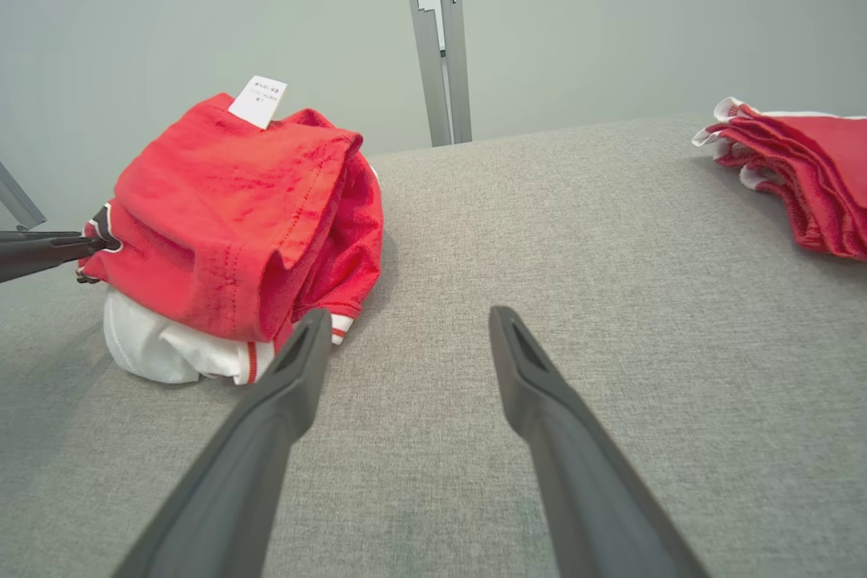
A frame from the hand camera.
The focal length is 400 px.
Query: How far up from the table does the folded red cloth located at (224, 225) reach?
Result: 100 millimetres
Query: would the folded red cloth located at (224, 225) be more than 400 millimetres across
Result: no
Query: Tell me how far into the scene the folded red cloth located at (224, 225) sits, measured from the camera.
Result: 199 millimetres
